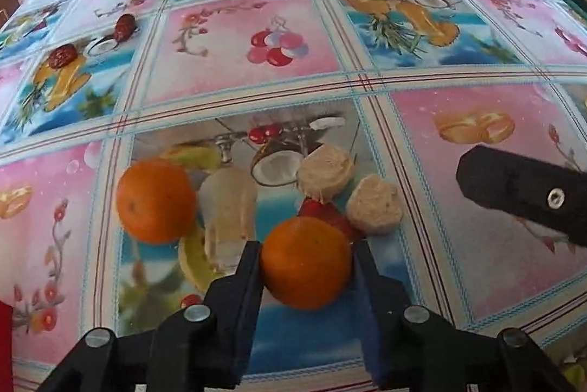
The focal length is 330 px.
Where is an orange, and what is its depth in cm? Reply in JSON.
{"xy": [306, 261], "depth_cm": 10.2}
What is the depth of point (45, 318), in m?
0.112
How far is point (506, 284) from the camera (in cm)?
11.8
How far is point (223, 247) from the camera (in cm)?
13.5
